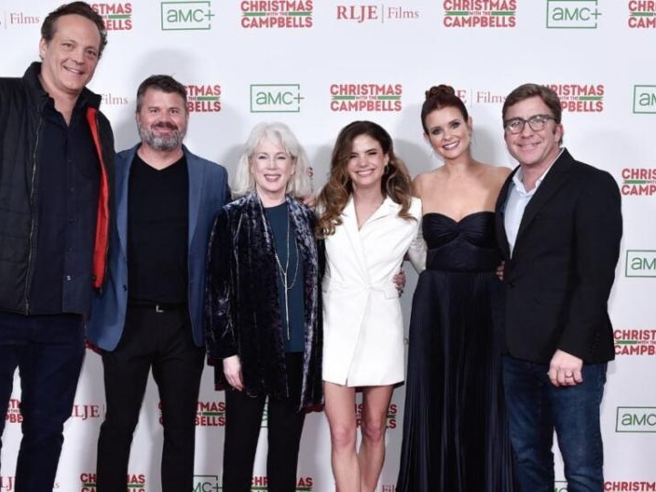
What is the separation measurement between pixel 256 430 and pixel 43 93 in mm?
1366

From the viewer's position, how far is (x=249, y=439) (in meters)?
2.16

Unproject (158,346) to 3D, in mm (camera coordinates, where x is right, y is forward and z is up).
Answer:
(-623, 2198, -371)

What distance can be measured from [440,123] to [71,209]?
1.38 metres

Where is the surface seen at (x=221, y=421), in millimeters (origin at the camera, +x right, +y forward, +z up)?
(-533, 3017, -880)

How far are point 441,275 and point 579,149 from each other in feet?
3.84

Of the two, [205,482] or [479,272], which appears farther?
[205,482]

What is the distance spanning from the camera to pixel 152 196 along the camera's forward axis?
7.21ft

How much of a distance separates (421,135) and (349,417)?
1405mm

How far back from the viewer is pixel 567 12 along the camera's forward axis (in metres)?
2.89

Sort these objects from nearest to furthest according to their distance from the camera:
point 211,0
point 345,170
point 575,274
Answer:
point 575,274
point 345,170
point 211,0

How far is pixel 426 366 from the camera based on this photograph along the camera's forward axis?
2.33 meters

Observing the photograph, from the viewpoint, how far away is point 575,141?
2.96m

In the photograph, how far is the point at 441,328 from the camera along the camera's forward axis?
2.30 meters

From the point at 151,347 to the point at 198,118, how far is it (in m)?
1.22

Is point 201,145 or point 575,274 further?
point 201,145

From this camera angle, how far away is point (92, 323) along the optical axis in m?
2.16

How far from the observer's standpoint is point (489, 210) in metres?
2.31

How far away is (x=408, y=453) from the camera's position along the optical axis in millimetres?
2405

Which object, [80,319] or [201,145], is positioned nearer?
[80,319]

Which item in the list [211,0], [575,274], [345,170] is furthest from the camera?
[211,0]

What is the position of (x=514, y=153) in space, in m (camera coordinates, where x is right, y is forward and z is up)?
(0.62, 2.08, 0.31)

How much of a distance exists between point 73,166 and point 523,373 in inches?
64.8
